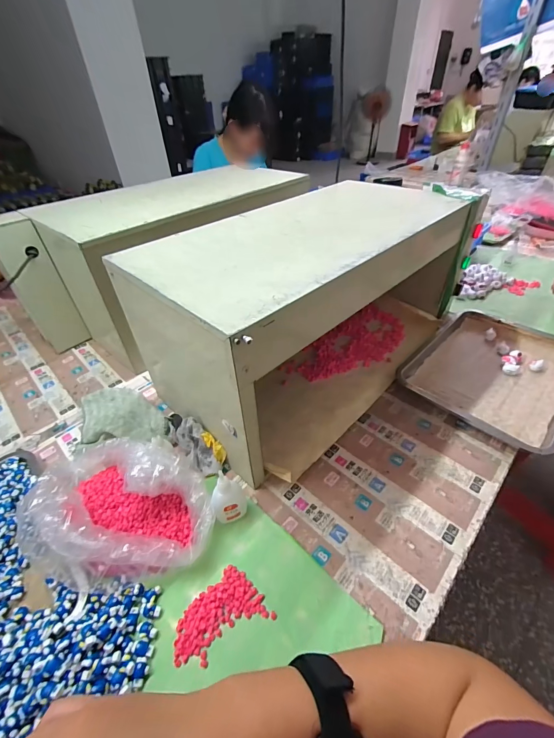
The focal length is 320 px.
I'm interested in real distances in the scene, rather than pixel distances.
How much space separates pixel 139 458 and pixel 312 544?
254 mm

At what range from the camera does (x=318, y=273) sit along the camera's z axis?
1.259 ft

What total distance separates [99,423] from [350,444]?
45.2cm

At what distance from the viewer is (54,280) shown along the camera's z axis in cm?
72.6

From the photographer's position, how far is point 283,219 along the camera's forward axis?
551 mm

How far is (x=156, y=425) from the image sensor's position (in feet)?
1.85

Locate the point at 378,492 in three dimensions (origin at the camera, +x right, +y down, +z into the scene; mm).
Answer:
(147, 179, 466)

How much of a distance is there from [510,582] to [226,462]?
1024 mm

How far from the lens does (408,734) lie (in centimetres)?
21.3

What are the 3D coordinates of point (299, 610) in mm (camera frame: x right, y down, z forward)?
(26, 273, 364)

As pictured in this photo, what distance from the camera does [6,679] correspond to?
310 mm

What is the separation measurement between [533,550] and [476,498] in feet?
2.78

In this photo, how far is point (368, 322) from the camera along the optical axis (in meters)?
0.78

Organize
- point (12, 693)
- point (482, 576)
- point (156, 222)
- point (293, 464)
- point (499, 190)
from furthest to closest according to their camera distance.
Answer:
point (499, 190), point (482, 576), point (156, 222), point (293, 464), point (12, 693)

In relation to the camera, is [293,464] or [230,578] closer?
[230,578]

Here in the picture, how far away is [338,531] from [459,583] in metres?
0.81

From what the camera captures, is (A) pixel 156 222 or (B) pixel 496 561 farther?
(B) pixel 496 561

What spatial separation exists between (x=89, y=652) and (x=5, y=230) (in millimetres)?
704

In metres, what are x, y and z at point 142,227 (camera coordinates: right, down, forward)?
(-0.237, -0.249, 0.566)

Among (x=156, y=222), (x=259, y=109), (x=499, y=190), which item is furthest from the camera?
(x=499, y=190)

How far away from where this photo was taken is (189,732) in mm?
183

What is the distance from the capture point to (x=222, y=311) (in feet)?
1.06

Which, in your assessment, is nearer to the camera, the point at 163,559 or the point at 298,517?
the point at 163,559
